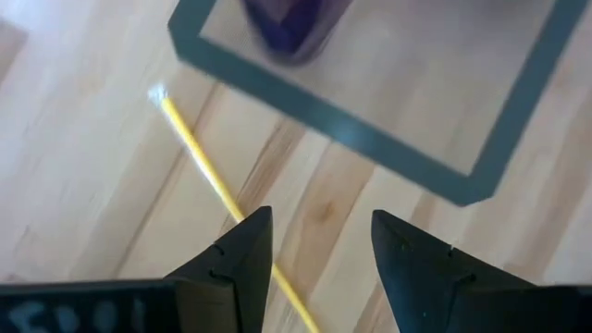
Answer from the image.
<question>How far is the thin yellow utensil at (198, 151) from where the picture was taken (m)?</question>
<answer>0.232</answer>
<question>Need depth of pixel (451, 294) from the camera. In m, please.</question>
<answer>0.061</answer>
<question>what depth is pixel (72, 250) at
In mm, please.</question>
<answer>226</answer>
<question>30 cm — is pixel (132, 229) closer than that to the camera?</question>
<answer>Yes.</answer>
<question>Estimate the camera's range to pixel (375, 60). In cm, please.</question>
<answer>24.2</answer>
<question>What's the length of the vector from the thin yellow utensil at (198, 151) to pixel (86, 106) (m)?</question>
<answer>0.091</answer>
